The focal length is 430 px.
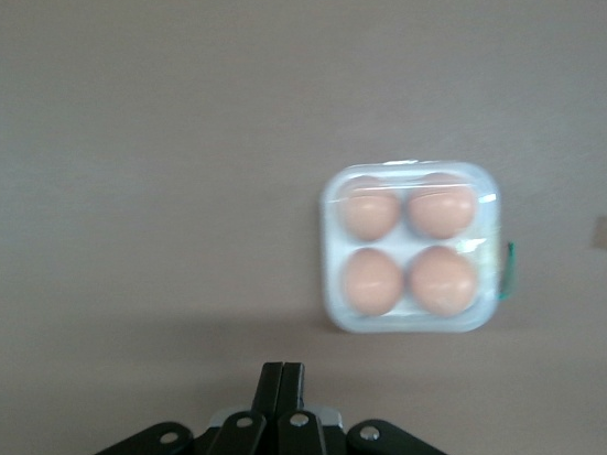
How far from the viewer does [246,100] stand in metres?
0.319

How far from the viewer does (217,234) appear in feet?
1.049

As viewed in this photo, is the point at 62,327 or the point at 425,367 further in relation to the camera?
the point at 62,327

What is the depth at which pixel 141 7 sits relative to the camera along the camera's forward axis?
33.1 centimetres

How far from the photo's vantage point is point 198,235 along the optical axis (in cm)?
32.1

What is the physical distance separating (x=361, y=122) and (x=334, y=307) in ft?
0.438

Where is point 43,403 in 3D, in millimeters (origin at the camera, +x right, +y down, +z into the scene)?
(-202, 137, 333)

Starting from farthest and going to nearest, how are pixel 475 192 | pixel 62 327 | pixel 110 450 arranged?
pixel 62 327, pixel 475 192, pixel 110 450

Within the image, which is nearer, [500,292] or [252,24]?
[500,292]

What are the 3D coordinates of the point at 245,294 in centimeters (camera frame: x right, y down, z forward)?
(-4.3, 5.0, 31.6)

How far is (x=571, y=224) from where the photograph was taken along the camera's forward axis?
29.0 centimetres

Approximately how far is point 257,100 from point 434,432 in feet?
0.888

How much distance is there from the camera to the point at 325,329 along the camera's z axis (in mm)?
308

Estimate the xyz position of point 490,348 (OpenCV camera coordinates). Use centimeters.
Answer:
(13.1, 8.5, 29.5)

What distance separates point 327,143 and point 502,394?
216 mm

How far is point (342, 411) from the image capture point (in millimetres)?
305

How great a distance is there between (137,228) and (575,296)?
32.0 cm

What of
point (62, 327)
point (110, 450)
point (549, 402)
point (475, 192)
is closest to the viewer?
point (110, 450)

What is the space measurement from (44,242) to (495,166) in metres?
0.345

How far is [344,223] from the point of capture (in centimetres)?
26.9

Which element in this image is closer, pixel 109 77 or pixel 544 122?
pixel 544 122

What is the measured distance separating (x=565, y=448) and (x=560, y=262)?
0.127 meters

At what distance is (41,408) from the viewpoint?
1.092ft
